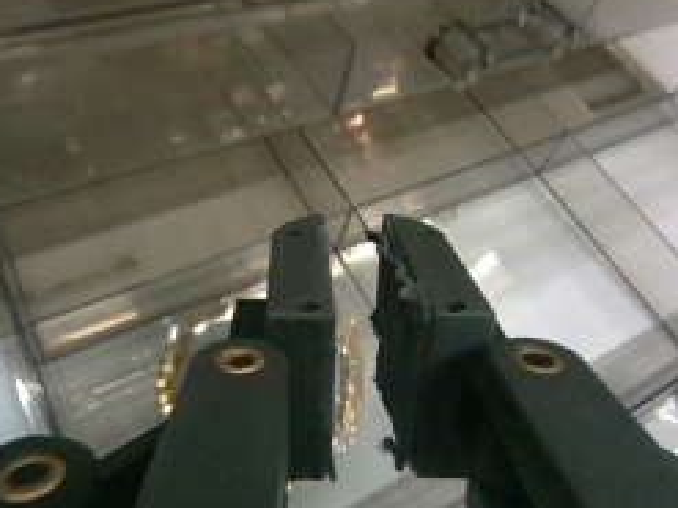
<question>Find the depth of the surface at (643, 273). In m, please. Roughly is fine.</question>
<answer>0.18 m</answer>
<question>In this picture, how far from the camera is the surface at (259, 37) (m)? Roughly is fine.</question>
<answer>0.10 m</answer>
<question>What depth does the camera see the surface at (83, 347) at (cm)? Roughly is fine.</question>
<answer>13 cm</answer>
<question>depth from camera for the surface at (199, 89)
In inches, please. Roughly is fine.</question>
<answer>4 in</answer>
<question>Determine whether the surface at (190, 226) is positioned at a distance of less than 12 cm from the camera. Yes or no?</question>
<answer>no</answer>
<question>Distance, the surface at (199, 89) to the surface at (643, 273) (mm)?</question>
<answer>137 mm</answer>
